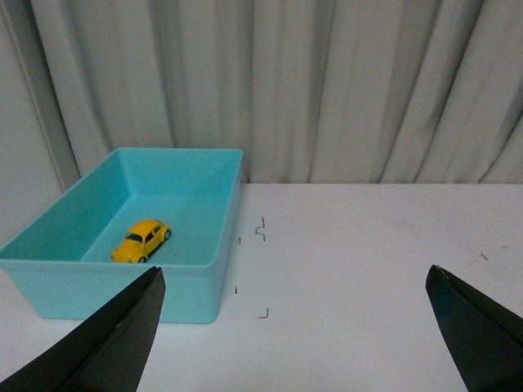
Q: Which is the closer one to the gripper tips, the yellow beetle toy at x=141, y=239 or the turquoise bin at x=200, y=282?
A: the turquoise bin
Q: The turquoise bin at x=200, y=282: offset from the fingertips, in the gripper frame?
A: left: 71 mm / down: 172 mm / forward: 171 mm
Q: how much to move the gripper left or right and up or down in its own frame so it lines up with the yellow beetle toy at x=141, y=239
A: left: 173 mm / down: 201 mm
